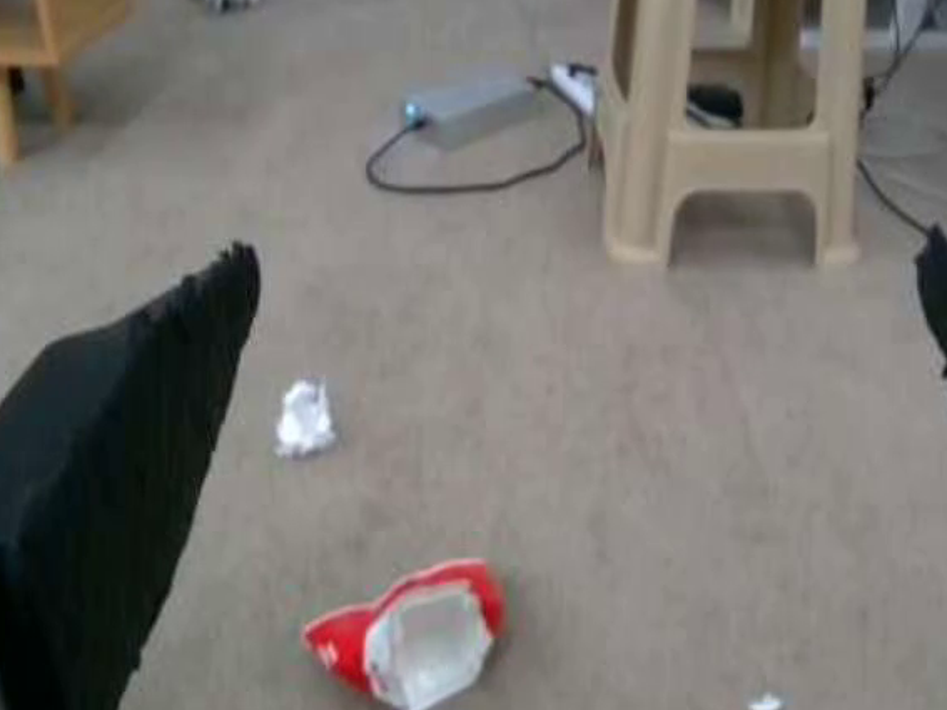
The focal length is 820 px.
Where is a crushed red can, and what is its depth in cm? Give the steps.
Pixel: (411, 647)
Edge pixels: (340, 679), (503, 602)
Apparent span = sqrt((503 - 340)^2 + (679 - 602)^2) = 180 px
Physical span ≈ 13.6 cm
Distance from the camera = focal length * physical span / apparent span = 820 * 13.6 / 180 = 62.0 cm
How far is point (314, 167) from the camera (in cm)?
141.6
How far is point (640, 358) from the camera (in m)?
1.008
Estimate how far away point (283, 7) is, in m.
2.204
